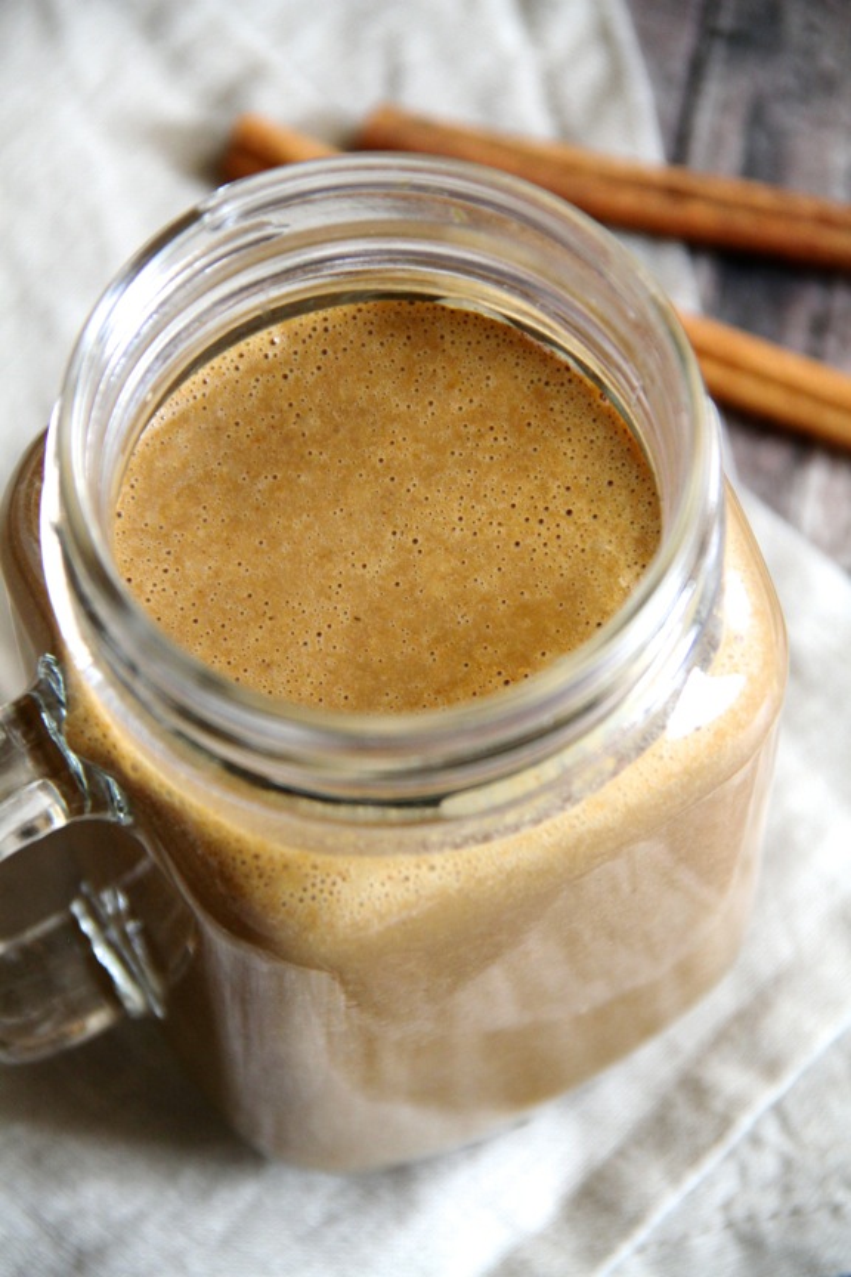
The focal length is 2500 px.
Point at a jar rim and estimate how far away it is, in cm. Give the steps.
Pixel: (350, 733)
Edge pixels: (179, 219), (528, 763)
Size in pixels = sqrt((528 - 179)^2 + (763 - 219)^2) = 646 px
Physical size: about 6.6 cm
Distance from the camera = focal length * physical size / size in pixels = 2500 * 6.6 / 646 = 25.5 cm
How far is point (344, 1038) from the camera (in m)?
0.289
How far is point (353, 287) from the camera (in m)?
0.297
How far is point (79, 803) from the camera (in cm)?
28.3
